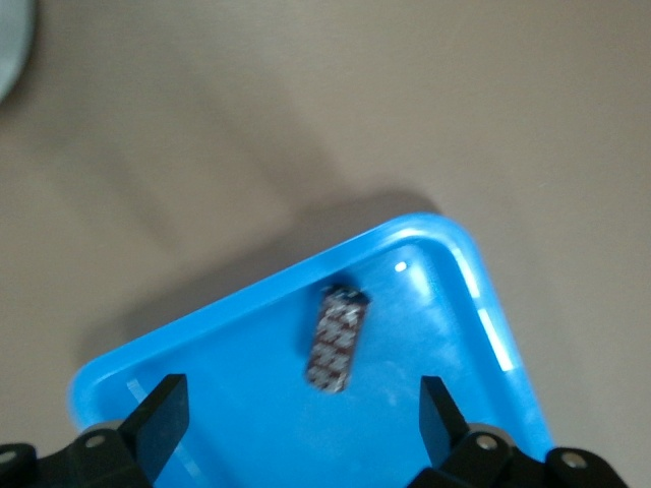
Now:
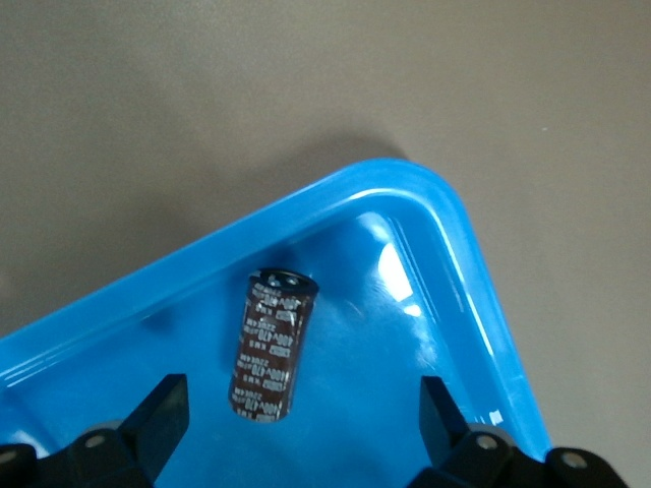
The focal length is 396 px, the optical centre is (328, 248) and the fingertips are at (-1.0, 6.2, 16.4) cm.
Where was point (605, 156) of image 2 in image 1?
[591, 203]
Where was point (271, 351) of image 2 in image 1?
[335, 343]
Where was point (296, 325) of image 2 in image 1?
[354, 325]
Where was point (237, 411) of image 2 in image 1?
[309, 385]
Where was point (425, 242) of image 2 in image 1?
[448, 269]
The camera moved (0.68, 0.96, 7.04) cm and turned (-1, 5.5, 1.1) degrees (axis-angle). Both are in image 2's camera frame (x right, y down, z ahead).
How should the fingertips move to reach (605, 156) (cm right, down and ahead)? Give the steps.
In image 1: (591, 203)
Lens distortion: small
Corrected for the turn = (591, 203) rotated by (1, -5.5, -1.1) degrees = (539, 194)
Shift in x = 539 - 605 = -66 px
Pixels from centre = 539 - 328 = 211 px
Depth = (focal length × move right - pixels from centre × move ahead) / shift = (396 × 0.68 - 211 × 7.04) / (-66) = (269.28 - 1485.44) / (-66) = -1216.16 / (-66) = 18.4 cm
Right of the camera ≈ 13.0 cm
Down from the camera ≈ -4.4 cm
From the fingertips = (right, down, depth) - fingertips = (13.0, -4.4, 18.4) - (-1.0, 6.2, 16.4) = (14.0, -10.6, 2.0) cm
Is that point where the fingertips would close? no
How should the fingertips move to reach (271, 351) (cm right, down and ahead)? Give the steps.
In image 1: (335, 343)
Lens distortion: small
Corrected for the turn = (335, 343) rotated by (1, -5.5, -1.1) degrees = (299, 336)
Shift in x = 299 - 271 = 28 px
Pixels from centre = 299 - 328 = -29 px
Depth = (focal length × move right - pixels from centre × move ahead) / shift = (396 × 0.68 - (-29) × 7.04) / 28 = (269.28 - (-204.16)) / 28 = 473.44 / 28 = 16.9 cm
Right of the camera = (x - centre x) × depth / focal length = (271 - 328) × 16.9 / 396 = -2.4 cm
Down from the camera = (y - centre y) × depth / focal length = (351 - 248) × 16.9 / 396 = 4.4 cm
From the fingertips = (right, down, depth) - fingertips = (-2.4, 4.4, 16.9) - (-1.0, 6.2, 16.4) = (-1.4, -1.8, 0.5) cm
Is that point where the fingertips would close? maybe
